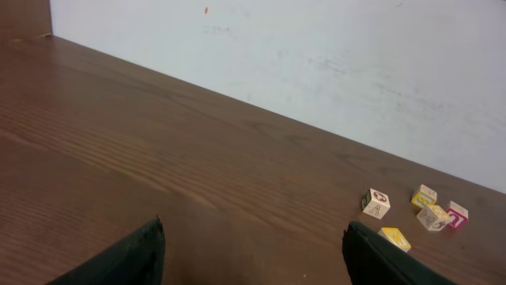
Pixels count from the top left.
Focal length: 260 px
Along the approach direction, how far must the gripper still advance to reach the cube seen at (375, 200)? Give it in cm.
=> 24.2 centimetres
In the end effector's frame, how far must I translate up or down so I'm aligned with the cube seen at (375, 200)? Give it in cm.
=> Down: 17.9 centimetres
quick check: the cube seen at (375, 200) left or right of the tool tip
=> Right
